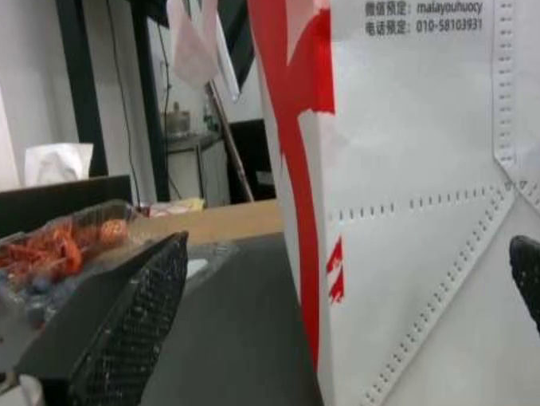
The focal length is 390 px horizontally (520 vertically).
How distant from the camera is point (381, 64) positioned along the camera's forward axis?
0.157m

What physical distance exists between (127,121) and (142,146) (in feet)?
0.437

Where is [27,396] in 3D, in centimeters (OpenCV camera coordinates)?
(-4.3, 2.6, 7.3)

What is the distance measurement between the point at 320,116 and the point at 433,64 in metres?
0.051

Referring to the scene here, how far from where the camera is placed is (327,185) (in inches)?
6.37

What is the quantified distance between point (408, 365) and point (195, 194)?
1.817m

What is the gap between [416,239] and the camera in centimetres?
16.4

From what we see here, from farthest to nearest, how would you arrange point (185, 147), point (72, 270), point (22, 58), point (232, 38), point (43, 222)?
point (185, 147) → point (232, 38) → point (22, 58) → point (43, 222) → point (72, 270)

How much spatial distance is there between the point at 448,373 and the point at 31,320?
15.79 inches

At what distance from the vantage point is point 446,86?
0.517ft

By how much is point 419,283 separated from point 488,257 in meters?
0.034

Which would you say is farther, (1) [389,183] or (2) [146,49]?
(2) [146,49]

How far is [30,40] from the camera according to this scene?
0.908 meters

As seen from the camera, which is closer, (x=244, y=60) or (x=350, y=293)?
(x=350, y=293)

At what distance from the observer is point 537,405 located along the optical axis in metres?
0.170

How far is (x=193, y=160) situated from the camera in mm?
1915

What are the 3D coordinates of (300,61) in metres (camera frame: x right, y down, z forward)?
(0.014, -0.048, 0.177)

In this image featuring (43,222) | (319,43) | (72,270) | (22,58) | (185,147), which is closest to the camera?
(319,43)

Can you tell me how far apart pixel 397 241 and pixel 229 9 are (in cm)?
126.6

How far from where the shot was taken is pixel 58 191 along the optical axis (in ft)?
2.376

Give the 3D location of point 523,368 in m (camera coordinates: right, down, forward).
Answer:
(0.122, 0.060, 0.169)

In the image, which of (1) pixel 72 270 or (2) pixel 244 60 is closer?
(1) pixel 72 270

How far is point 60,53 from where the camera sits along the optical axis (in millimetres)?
1012
